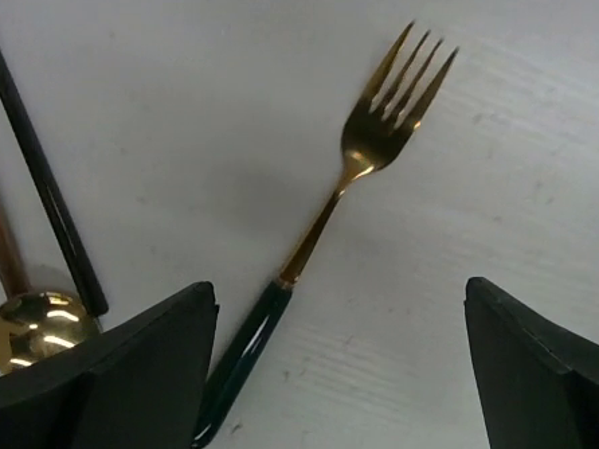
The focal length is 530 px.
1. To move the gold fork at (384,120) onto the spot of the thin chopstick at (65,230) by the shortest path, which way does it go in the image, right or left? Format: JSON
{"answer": "left"}
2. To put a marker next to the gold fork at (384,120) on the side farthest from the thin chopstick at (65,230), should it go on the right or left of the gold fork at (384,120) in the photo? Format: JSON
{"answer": "right"}
